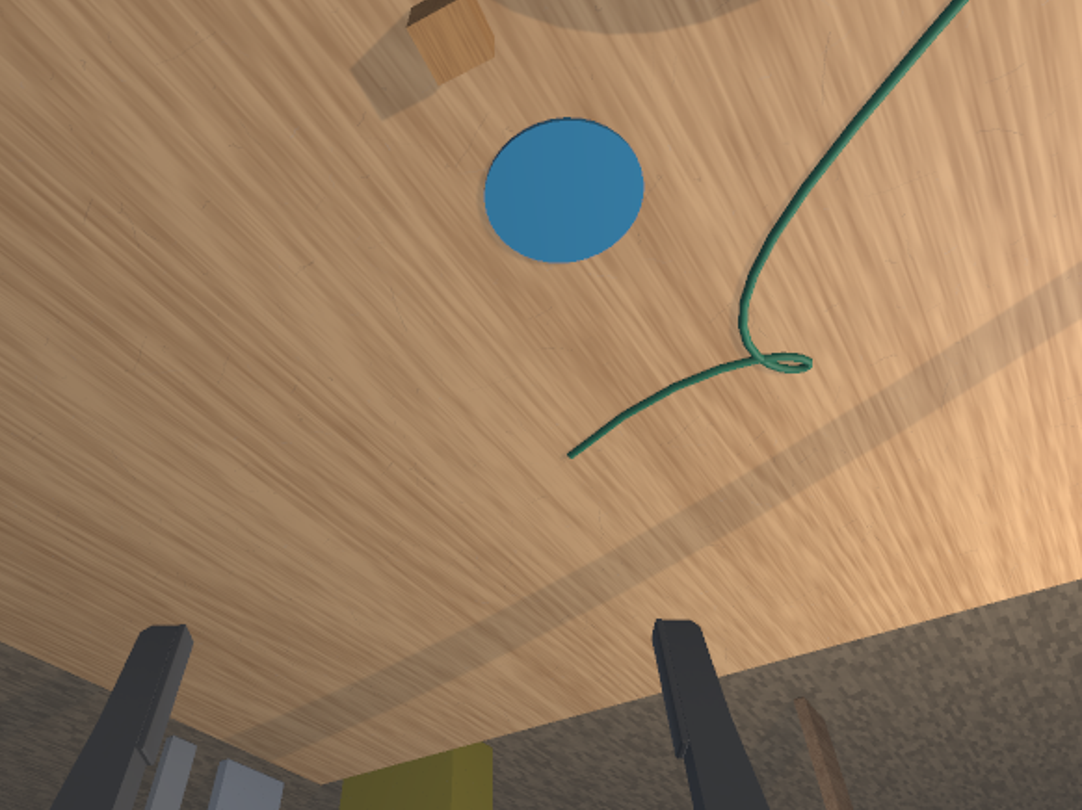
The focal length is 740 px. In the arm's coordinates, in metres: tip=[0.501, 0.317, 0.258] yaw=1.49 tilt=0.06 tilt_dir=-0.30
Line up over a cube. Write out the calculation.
Cube: at (450, 32)
Going straight down, the gripper lands at: (467, 15)
Gap right in the image ≈ -0.007 m
Gap up in the image ≈ -0.007 m
Image right, in the arm's axes = (cos(yaw), sin(yaw)) = (cos(1.49), sin(1.49)) = (0.081, 0.997)
Image up, in the arm's axes = (-sin(yaw), cos(yaw)) = (-0.997, 0.081)
Move = gap right × image right + gap up × image up = -0.007 × (0.081, 0.997) + (-0.007) × (-0.997, 0.081) = (0.006, -0.008) m
New position = tip + move = (0.501, 0.317) + (0.006, -0.008) = (0.507, 0.309) m
Distance to move = √(0.006² + (-0.008)²) = 0.010 m
Already lined up (within 0.02 m)? 0.010 < 0.02, so yes
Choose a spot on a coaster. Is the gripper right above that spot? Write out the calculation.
Coaster: at (564, 190)
Going straight down, the gripper lands at: (467, 15)
Gap right in the image ≈ 0.051 m
Gap up in the image ≈ -0.101 m
Image right, in the arm's axes = (cos(yaw), sin(yaw)) = (cos(1.49), sin(1.49)) = (0.081, 0.997)
Image up, in the arm's axes = (-sin(yaw), cos(yaw)) = (-0.997, 0.081)
Move = gap right × image right + gap up × image up = 0.051 × (0.081, 0.997) + (-0.101) × (-0.997, 0.081) = (0.105, 0.043) m
New position = tip + move = (0.501, 0.317) + (0.105, 0.043) = (0.606, 0.360) m
Distance to move = √(0.105² + 0.043²) = 0.113 m
Lined up (within 0.02 m)? 0.113 ≥ 0.02, so no
